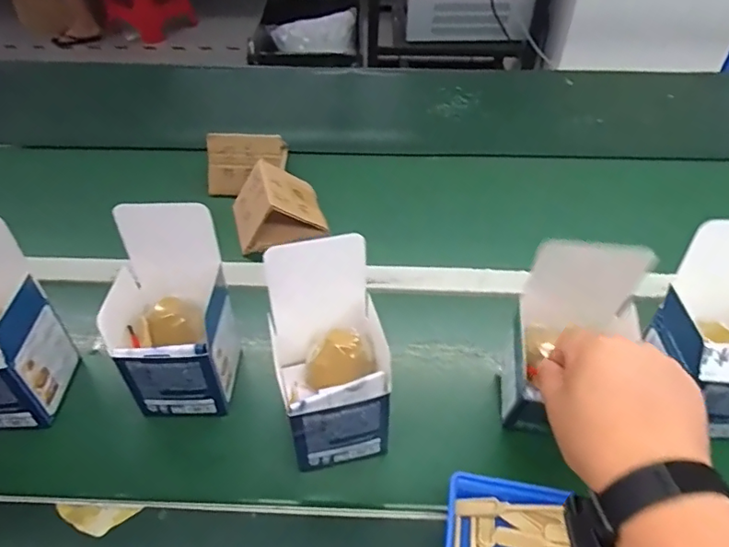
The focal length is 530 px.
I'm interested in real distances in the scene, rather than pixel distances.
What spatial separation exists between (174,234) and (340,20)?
2.536m

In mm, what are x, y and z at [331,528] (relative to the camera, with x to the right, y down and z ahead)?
(-26, 201, 418)

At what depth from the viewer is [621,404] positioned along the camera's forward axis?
0.994 feet

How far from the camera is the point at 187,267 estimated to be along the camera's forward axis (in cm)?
47.2

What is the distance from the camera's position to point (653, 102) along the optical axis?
0.930m

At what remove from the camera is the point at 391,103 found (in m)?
1.092

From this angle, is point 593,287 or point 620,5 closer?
point 593,287

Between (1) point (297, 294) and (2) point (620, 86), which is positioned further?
(2) point (620, 86)

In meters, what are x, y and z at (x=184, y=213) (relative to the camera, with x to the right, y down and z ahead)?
(-0.150, -0.050, 0.441)

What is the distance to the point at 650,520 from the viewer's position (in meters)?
0.268

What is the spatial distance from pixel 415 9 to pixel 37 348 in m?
2.036

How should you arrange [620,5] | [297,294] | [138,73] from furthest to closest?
1. [620,5]
2. [138,73]
3. [297,294]

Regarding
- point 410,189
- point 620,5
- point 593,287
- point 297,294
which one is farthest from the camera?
point 620,5

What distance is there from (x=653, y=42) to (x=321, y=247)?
223.5cm

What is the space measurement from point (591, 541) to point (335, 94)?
89.4 cm

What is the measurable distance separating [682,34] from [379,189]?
6.275ft

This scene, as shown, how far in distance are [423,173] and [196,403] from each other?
1.586 feet

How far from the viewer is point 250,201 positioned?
68.2cm

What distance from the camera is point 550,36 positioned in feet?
6.973

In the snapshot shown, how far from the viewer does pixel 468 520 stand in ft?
1.358

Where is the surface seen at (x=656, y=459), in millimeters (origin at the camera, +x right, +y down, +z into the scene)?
(157, 100, 284)

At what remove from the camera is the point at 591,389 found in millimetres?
319
